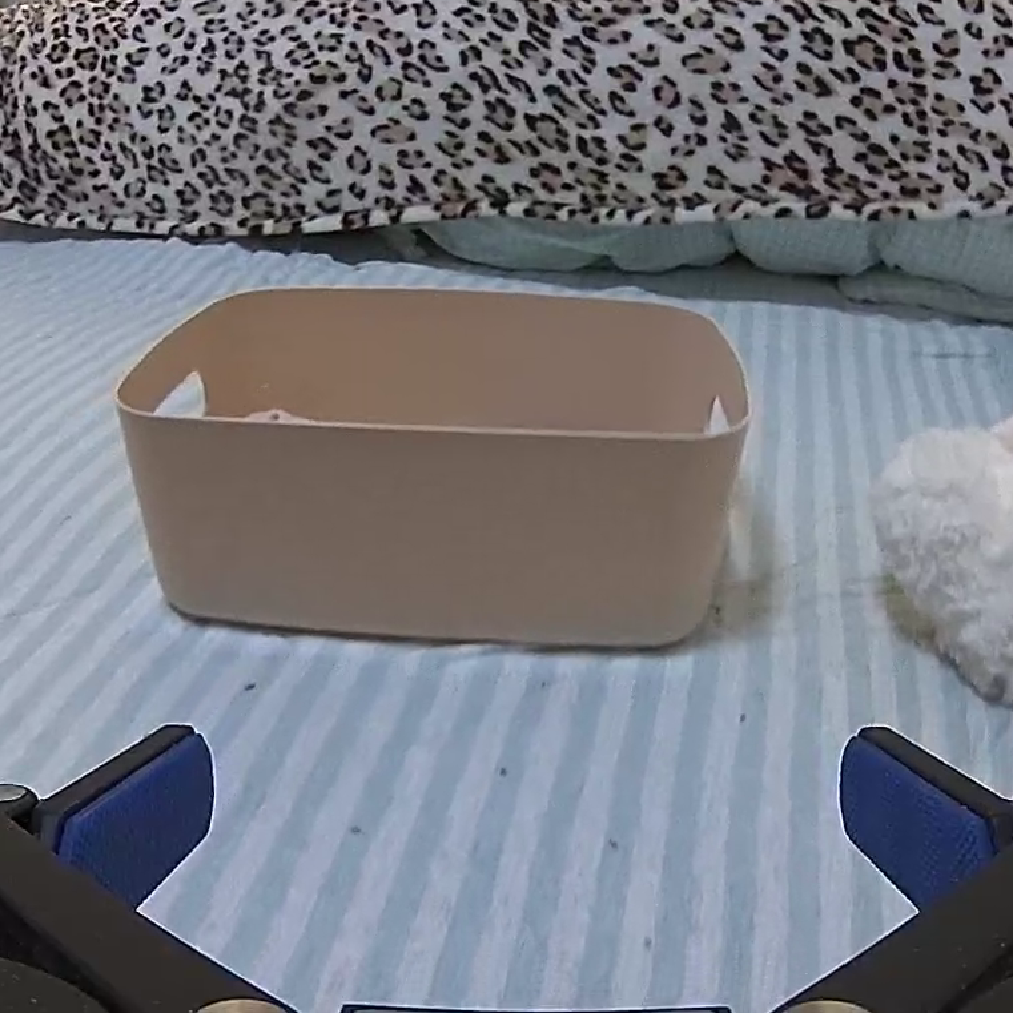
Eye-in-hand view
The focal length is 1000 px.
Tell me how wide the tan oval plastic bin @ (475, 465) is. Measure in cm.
~27.5 cm
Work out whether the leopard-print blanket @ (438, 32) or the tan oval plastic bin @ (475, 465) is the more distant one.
the leopard-print blanket
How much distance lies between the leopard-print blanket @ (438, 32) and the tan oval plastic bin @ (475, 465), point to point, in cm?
~62.5 cm
